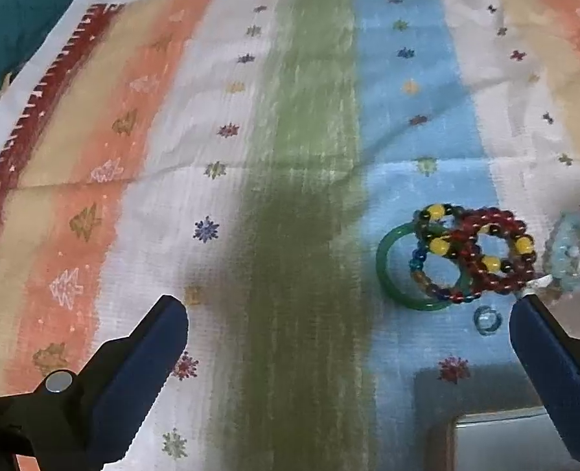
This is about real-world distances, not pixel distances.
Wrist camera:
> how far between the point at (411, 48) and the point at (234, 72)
The point at (234, 72) lies at a distance from the point at (411, 48) of about 21.1 cm.
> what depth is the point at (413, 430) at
The estimated depth of the point at (413, 430) from the camera is 23.0 cm.
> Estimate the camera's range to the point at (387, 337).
Looking through the camera, the point at (387, 337) is about 26.6 cm away.
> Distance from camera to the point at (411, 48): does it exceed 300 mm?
yes
